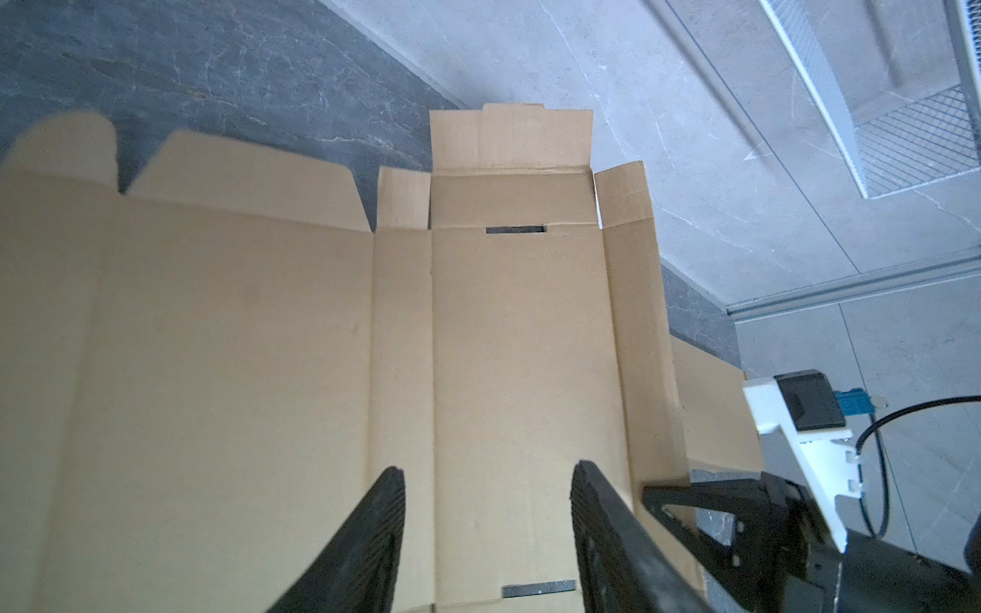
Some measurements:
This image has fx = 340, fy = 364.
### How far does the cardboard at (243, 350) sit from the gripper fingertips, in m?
0.239 m

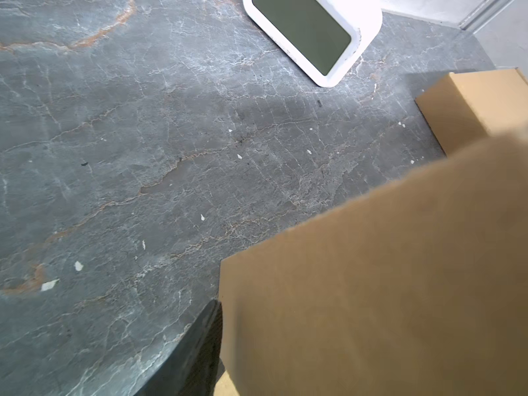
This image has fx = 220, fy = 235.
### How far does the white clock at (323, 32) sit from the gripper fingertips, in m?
0.231 m

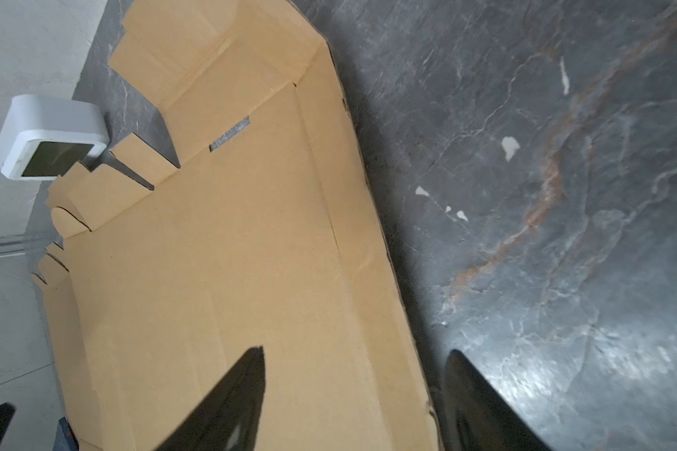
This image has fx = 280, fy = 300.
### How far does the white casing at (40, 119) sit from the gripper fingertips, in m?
0.415 m

